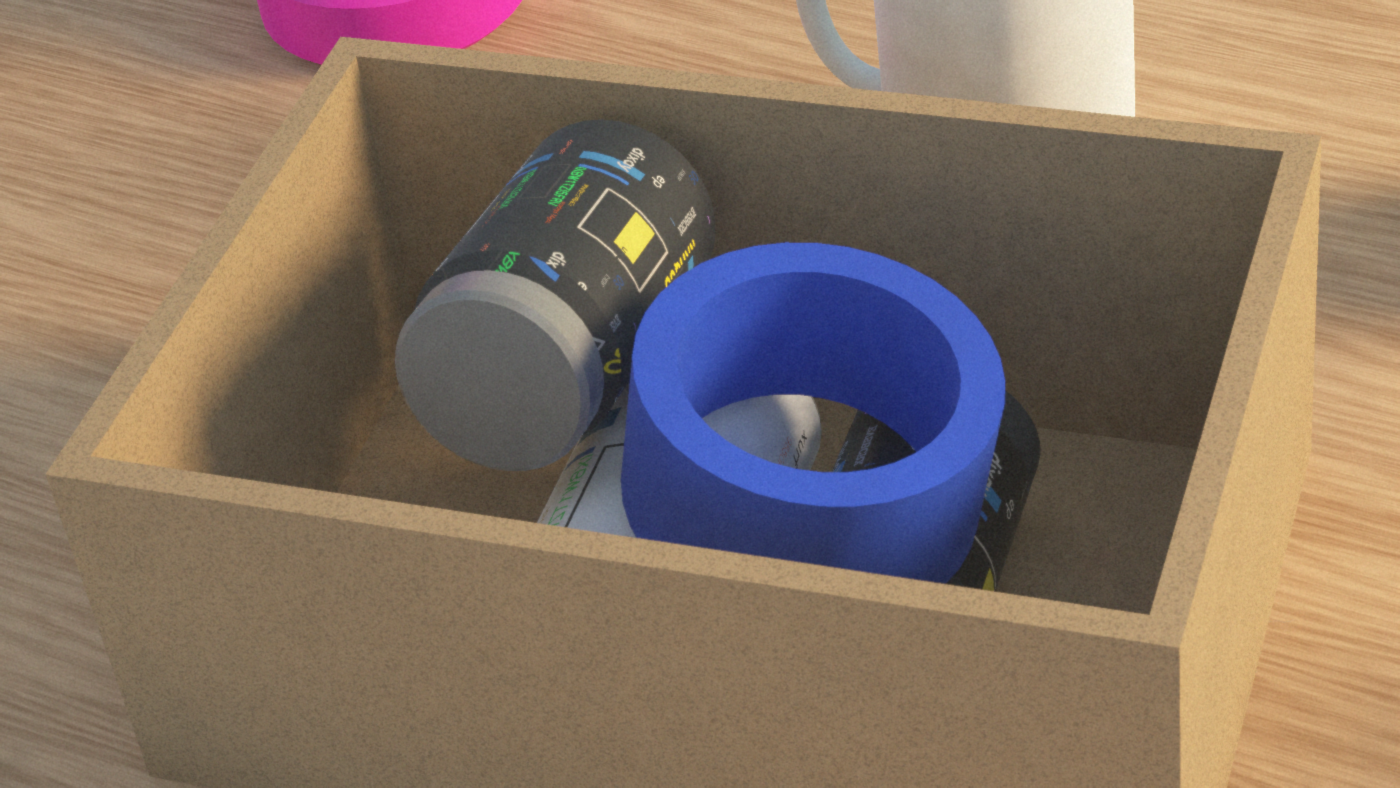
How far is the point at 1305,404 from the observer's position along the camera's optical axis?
0.895 m

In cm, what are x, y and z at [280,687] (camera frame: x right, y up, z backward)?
(-11.4, -8.0, -82.9)

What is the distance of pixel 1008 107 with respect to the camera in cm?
87.2

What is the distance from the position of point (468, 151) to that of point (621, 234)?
0.104m

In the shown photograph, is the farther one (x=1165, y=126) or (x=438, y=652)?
(x=1165, y=126)

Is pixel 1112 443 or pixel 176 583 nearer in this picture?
pixel 176 583

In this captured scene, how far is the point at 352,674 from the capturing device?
32.09 inches

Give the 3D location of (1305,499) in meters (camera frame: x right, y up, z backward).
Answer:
(0.181, -0.032, -0.911)

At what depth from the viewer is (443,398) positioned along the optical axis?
0.837m

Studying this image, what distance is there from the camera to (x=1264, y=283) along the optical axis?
803 millimetres

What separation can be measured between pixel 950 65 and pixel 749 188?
95mm

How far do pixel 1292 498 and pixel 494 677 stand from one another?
0.252 m

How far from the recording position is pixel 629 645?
2.529 feet

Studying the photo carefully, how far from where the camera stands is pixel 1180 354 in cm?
90.5

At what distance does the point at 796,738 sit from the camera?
2.542 ft

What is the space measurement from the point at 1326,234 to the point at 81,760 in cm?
43.4

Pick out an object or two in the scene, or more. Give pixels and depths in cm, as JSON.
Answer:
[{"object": "jar", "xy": [551, 295], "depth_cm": 82.2}]

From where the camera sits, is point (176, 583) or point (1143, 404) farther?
point (1143, 404)
